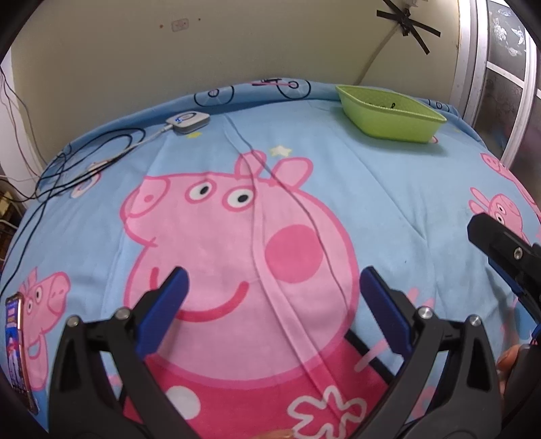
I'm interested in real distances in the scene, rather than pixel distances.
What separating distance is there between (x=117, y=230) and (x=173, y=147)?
158 millimetres

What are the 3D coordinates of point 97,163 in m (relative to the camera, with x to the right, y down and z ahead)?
(-0.324, -0.093, 0.275)

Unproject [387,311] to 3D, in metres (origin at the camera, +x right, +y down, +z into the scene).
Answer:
(0.052, 0.044, 0.077)

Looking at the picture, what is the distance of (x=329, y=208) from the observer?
0.175 metres

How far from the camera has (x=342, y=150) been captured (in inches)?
9.53

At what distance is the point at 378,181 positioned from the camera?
0.649 feet

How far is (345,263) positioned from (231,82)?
0.398 metres

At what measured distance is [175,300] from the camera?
9.4 cm

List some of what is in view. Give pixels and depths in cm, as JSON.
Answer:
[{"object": "cartoon-pig blanket", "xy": [389, 189], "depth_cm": 18.9}]

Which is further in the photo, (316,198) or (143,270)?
(316,198)

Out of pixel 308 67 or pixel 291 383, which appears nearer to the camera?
pixel 291 383

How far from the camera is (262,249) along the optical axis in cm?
15.1

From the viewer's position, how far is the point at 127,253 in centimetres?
14.9

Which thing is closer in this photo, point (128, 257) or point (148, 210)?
point (128, 257)

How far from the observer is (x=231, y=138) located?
0.276 meters

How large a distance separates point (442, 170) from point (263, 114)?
0.299 meters

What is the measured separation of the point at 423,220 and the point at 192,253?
0.666 feet

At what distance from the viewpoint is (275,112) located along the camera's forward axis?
0.335 m
